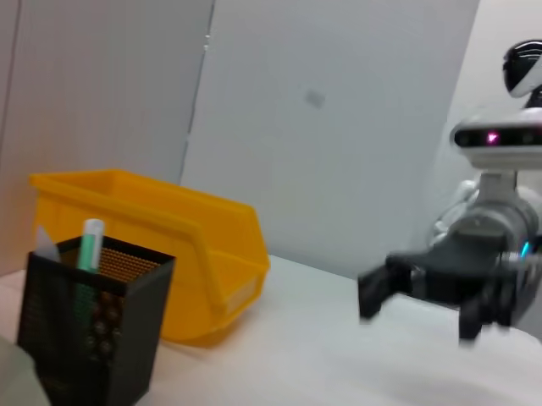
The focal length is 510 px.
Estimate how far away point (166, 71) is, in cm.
76.0
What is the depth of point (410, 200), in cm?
83.1
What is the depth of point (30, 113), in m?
0.525
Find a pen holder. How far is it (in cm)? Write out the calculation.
Location: (89, 326)
Edges: (21, 302), (160, 331)
Size in the image = √((160 − 21)² + (331 − 302)²) = 142 px
Real size ≈ 9.8 cm
Distance = focal length × real size ÷ size in the image = 510 × 9.8 ÷ 142 = 35.2 cm
